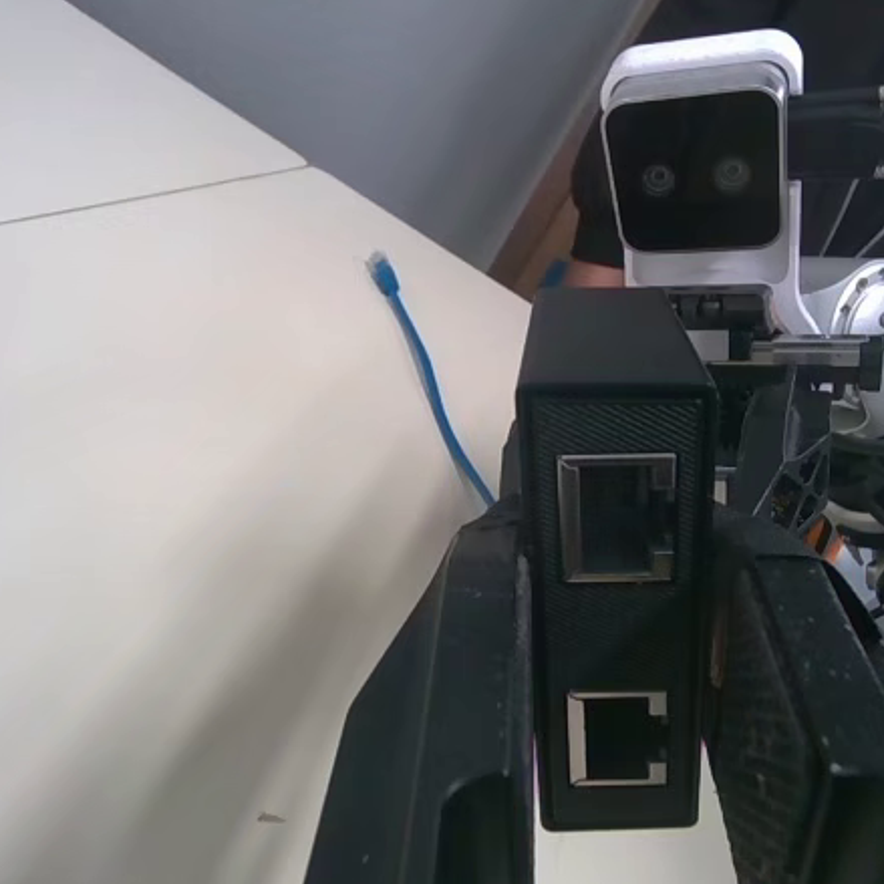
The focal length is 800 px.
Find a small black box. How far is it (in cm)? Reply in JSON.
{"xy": [617, 558], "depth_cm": 8.4}
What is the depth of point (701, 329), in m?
0.20
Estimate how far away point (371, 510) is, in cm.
33.6
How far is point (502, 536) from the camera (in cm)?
8.7
